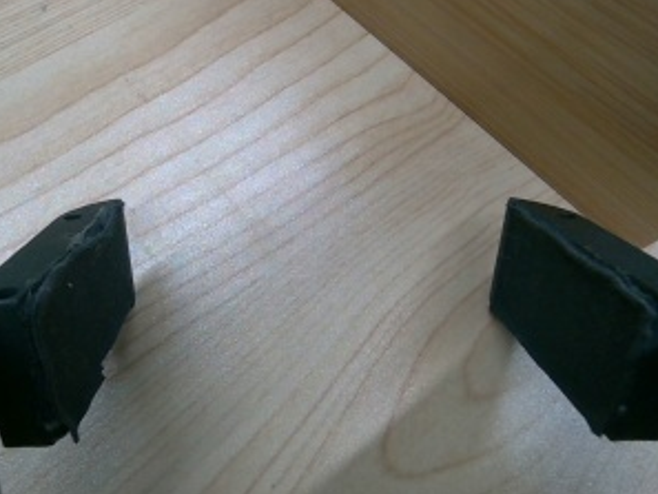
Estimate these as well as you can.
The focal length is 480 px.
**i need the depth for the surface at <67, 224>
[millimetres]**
77 mm

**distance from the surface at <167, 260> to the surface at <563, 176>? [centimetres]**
9.0 cm

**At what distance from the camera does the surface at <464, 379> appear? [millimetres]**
98 mm

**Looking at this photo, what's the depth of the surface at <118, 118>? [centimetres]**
11.5 cm

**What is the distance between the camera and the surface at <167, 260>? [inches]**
4.0 in

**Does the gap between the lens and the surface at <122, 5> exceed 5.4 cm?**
yes

